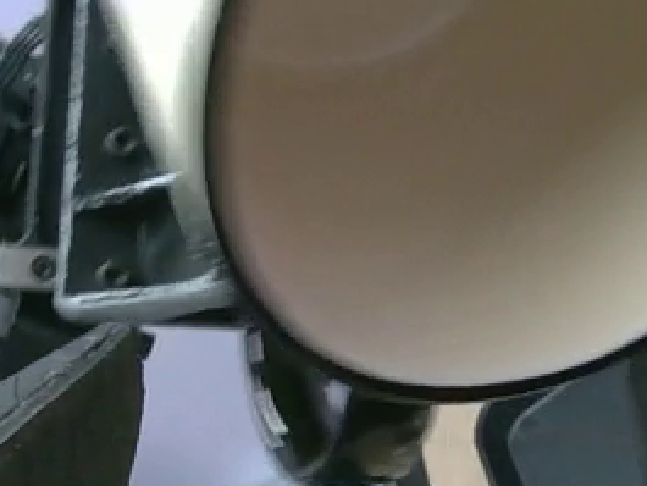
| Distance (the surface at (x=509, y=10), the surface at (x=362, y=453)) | 3 inches |
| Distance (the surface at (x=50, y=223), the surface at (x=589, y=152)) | 5 inches |
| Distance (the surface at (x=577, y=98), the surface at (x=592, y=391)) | 23 inches |
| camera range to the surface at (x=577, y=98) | 5 inches |
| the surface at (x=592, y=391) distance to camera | 27 inches |
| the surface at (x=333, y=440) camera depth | 6 inches |
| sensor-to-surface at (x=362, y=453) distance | 6 inches |
